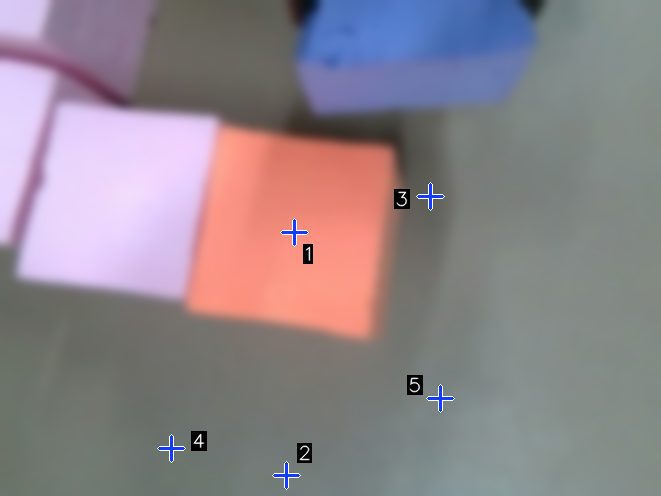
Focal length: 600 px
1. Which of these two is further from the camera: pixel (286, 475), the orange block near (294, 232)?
pixel (286, 475)
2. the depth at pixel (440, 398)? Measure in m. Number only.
0.237
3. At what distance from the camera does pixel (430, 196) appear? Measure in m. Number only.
0.247
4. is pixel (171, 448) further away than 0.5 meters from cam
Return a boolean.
False
